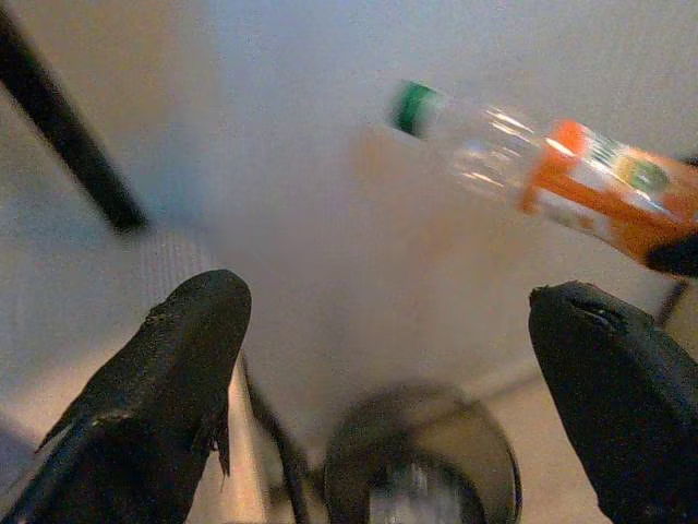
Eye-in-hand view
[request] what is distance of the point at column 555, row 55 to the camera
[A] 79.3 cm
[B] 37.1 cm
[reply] B
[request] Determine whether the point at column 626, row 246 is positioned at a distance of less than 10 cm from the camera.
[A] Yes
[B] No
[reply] B
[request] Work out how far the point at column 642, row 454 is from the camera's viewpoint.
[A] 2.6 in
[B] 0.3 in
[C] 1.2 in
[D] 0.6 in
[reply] A
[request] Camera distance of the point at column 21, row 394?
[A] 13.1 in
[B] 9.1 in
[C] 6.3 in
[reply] B
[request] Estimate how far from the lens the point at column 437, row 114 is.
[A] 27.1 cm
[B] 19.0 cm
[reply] A
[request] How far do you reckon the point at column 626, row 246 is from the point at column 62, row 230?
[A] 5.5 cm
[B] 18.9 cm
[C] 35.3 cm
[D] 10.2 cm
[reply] C
